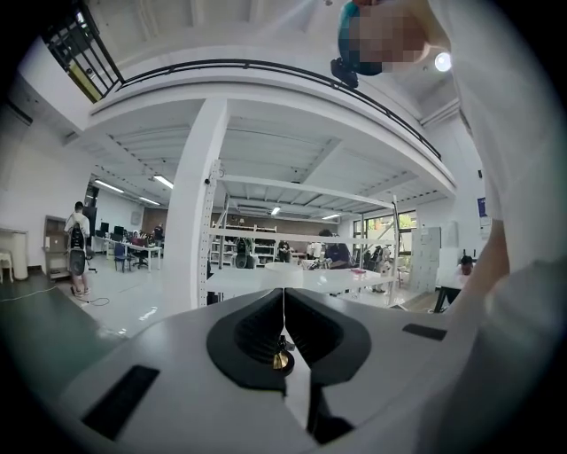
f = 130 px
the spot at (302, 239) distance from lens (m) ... 1.0
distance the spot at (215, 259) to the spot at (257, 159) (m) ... 4.9
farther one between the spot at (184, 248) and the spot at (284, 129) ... spot at (284, 129)
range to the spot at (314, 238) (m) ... 1.1
